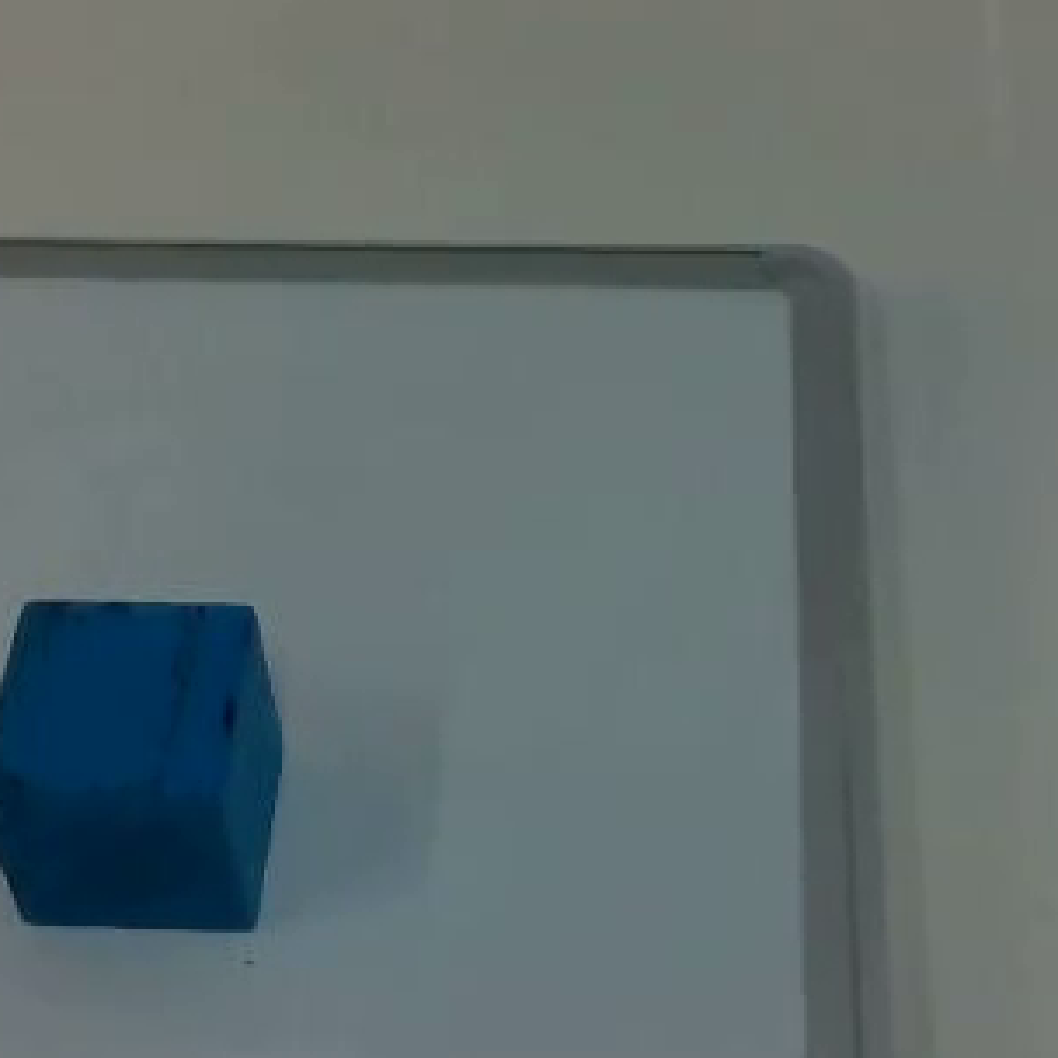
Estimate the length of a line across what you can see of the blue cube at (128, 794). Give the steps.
Actual size ≈ 6.8 cm
Opposite edges: (128, 603), (128, 927)
Apparent size = 927 − 603 = 324 px
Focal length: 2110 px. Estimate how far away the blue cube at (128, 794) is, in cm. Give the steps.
Depth = focal length × actual size ÷ apparent size = 2110 × 6.8 ÷ 324 = 44.3 cm
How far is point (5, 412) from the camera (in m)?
0.56
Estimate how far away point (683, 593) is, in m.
0.50
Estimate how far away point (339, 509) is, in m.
0.53
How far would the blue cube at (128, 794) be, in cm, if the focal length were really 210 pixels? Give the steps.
Depth = focal length × actual size ÷ apparent size = 210 × 6.8 ÷ 324 = 4.4 cm
